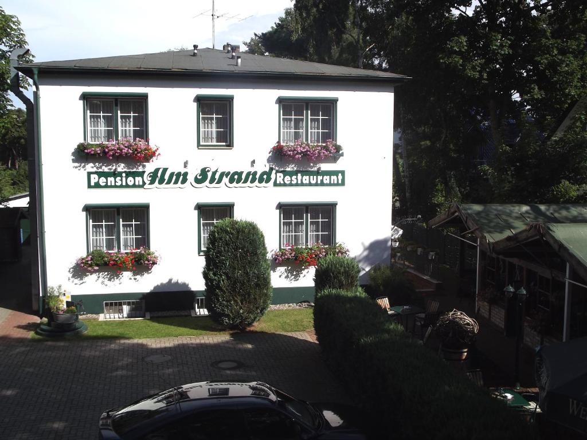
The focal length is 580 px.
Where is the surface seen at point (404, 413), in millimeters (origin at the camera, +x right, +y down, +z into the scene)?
(1455, 2525, 7559)

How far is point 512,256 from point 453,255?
1228 centimetres

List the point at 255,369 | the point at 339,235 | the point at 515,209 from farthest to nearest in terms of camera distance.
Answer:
the point at 339,235, the point at 515,209, the point at 255,369

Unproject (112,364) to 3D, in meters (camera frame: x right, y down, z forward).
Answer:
(-4.16, 3.33, 13.31)

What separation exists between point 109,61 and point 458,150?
68.8 feet

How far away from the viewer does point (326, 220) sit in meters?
19.1

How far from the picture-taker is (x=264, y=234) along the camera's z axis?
728 inches

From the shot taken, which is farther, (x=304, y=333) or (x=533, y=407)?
(x=304, y=333)

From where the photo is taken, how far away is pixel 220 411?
7.37 meters

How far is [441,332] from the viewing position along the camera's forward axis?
1230 cm

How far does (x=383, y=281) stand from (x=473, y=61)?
41.3ft

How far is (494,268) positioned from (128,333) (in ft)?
34.8

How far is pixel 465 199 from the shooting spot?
31219mm

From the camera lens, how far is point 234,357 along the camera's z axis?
45.6 ft

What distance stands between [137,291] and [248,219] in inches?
160

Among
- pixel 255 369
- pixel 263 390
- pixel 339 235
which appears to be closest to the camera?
pixel 263 390

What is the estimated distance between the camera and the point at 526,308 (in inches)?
588

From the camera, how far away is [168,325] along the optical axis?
16875 millimetres

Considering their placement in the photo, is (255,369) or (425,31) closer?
(255,369)

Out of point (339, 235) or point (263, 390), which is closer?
point (263, 390)

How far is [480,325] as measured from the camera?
16.8 m

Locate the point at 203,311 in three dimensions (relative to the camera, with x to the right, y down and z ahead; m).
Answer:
(-2.85, 2.90, 18.28)

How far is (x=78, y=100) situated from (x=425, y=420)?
14049mm
